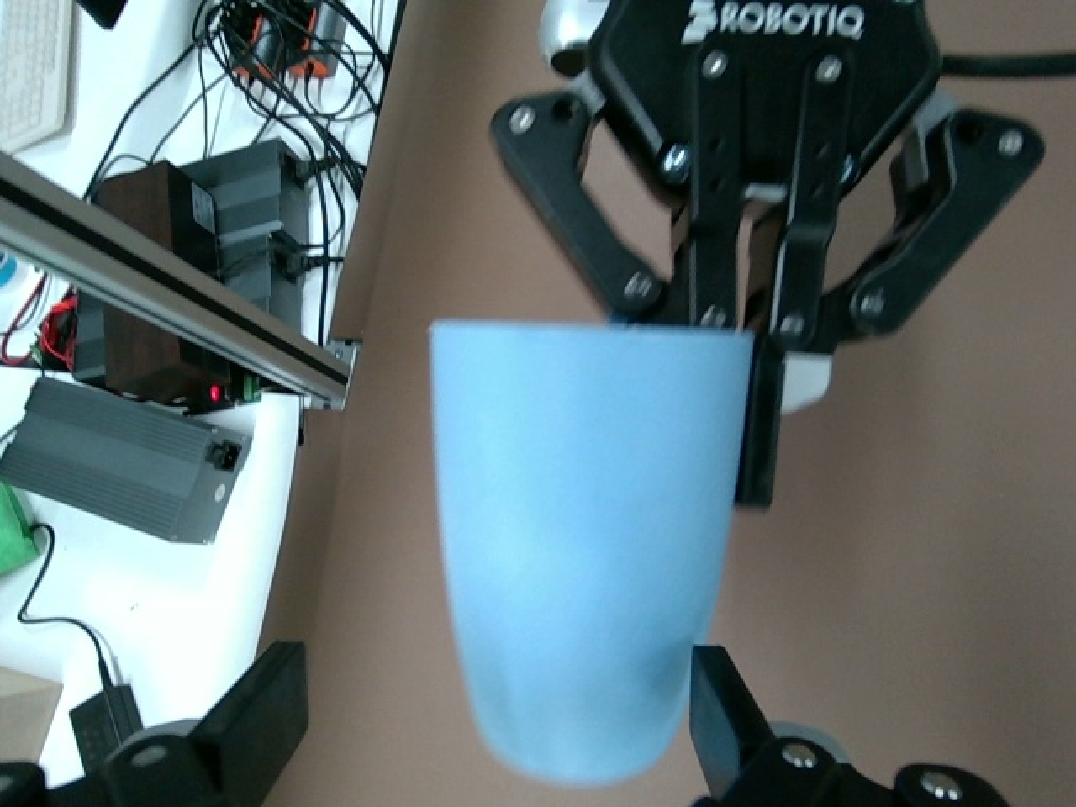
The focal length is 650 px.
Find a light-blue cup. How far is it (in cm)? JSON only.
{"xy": [589, 441], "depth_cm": 13.9}
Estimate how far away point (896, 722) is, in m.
0.489
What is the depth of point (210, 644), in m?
0.631
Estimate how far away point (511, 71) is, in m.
0.722
